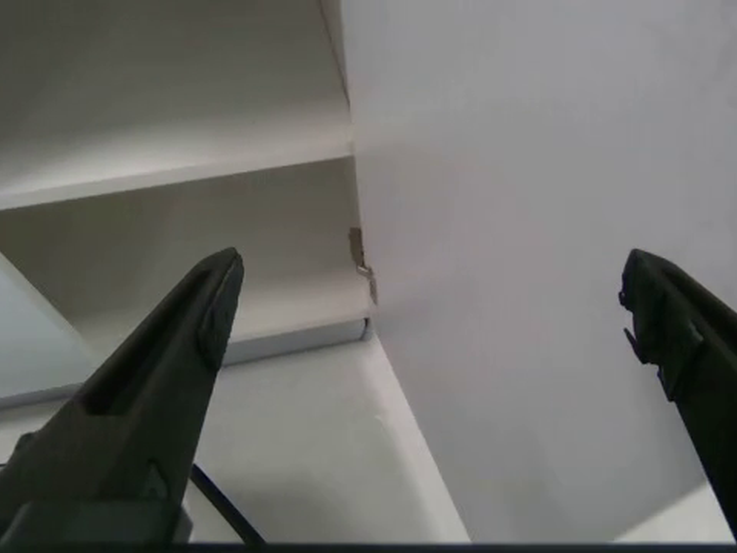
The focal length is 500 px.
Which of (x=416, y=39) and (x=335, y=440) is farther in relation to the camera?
(x=335, y=440)

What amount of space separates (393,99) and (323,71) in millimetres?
241

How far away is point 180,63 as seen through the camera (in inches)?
23.01

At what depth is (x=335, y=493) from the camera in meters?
0.67

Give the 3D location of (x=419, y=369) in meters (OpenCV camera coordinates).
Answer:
(0.053, 0.096, 0.514)

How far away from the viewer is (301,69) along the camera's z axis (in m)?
0.56

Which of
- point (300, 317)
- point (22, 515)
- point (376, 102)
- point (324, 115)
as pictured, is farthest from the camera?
point (300, 317)

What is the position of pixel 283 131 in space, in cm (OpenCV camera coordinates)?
(-8.4, -14.2, 49.8)

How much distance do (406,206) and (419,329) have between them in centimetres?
12.9

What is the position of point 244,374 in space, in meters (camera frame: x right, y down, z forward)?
(-0.189, 0.150, 0.779)

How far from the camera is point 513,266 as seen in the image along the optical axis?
0.827 feet

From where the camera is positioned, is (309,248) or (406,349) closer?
(406,349)

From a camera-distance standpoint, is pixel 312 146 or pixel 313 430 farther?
pixel 313 430

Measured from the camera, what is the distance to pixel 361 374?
30.05 inches

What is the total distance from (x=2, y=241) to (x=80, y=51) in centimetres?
24.1

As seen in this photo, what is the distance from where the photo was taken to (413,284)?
0.45 metres

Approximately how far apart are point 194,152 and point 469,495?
1.384 feet

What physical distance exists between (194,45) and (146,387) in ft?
2.06

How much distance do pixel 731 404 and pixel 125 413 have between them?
9.5 cm

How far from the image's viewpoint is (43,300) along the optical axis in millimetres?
572

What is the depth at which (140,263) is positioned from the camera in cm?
75.0

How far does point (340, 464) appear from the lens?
0.69m

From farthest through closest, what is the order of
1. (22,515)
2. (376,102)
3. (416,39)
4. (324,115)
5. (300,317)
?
(300,317), (324,115), (376,102), (416,39), (22,515)
